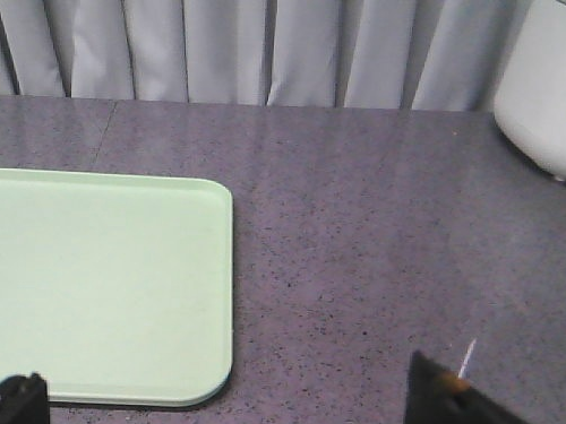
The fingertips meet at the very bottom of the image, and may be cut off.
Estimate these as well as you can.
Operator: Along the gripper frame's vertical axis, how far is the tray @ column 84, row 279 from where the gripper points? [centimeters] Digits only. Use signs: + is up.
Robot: -9.4
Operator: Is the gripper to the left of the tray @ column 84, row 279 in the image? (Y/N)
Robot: N
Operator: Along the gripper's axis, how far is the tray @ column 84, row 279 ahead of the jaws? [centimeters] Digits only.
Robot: 29.5
